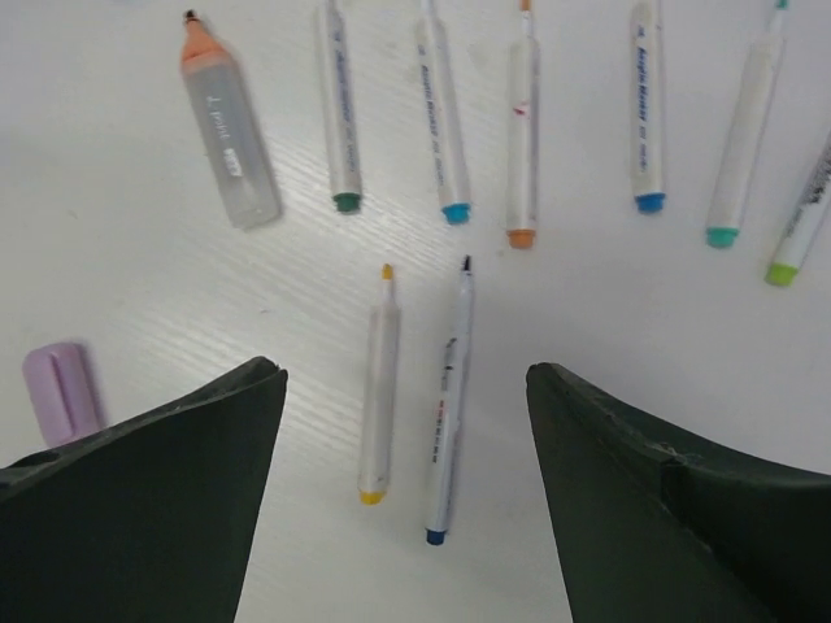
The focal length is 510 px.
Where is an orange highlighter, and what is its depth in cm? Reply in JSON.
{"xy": [229, 129], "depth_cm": 22.8}
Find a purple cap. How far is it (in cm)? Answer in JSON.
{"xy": [56, 377], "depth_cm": 23.5}
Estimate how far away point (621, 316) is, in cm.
23.6
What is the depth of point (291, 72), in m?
0.239
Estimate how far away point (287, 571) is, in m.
0.249
